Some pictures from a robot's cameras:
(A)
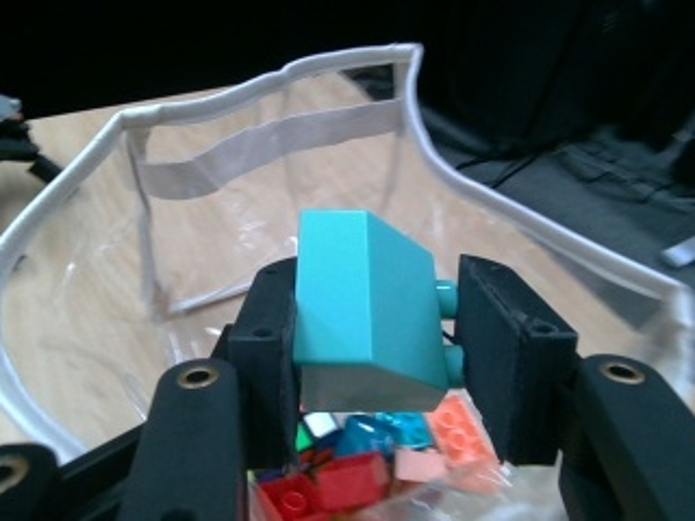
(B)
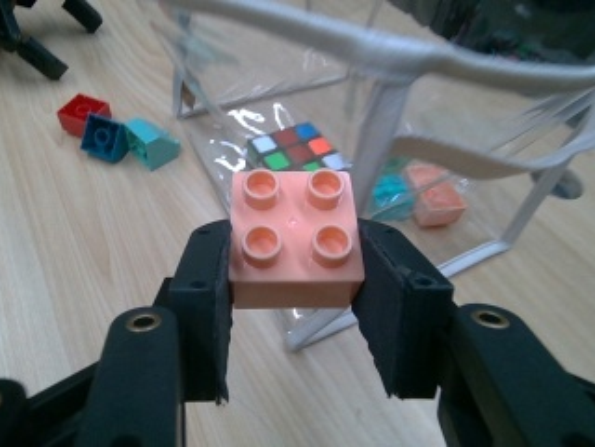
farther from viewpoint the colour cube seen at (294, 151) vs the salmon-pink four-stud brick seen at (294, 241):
the colour cube
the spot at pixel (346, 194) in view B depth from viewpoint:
4.6 in
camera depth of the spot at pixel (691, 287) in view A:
56.3 in
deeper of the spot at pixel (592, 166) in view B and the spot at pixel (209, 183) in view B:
the spot at pixel (592, 166) in view B
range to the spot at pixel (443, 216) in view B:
13.0 in
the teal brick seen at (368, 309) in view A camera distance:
3.3 in
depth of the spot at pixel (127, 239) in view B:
11.3 in
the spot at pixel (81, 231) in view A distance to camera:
16.7 in
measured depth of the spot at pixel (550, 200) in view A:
64.2 in
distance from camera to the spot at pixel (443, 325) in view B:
3.0 in
